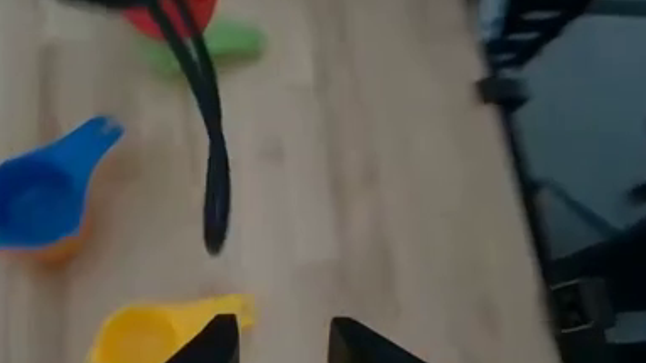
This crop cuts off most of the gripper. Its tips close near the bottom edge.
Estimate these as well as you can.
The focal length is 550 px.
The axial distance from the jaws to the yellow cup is 12 inches.
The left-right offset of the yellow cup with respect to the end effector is 4 inches to the left.
